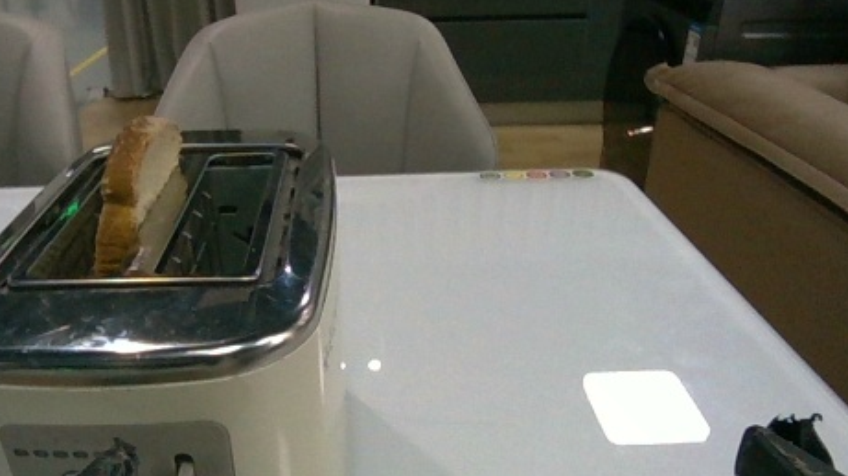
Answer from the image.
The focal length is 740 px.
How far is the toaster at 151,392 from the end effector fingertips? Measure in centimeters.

Approximately 16.7 centimetres.

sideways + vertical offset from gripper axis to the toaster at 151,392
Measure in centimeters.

7.4 centimetres to the left, 8.6 centimetres down.

